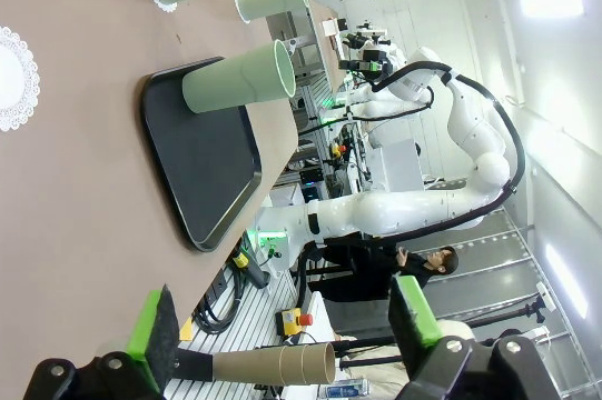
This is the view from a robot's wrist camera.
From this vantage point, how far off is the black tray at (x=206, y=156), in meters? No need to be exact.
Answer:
Close to 0.63 meters.
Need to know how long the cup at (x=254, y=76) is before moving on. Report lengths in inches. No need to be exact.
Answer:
7 inches or so.
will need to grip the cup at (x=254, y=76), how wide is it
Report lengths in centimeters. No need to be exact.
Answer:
Around 7 centimeters across.
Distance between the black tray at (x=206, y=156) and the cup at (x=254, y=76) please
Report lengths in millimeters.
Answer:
They're about 160 millimeters apart.
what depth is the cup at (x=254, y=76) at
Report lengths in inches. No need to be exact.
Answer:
Maybe 22 inches.
